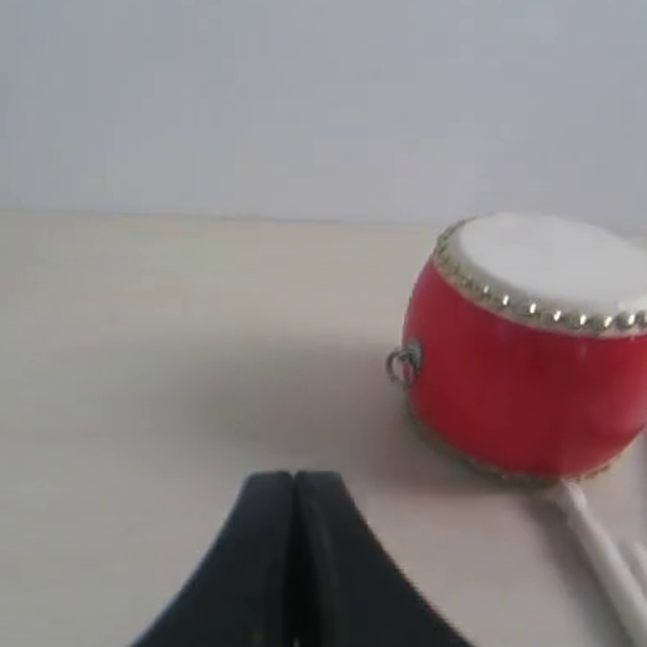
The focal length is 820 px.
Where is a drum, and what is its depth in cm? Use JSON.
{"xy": [538, 348], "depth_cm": 38.3}
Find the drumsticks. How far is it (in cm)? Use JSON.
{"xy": [644, 619], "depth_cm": 35.9}
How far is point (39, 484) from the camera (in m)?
0.40
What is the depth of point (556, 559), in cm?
38.7
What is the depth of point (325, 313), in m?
0.56
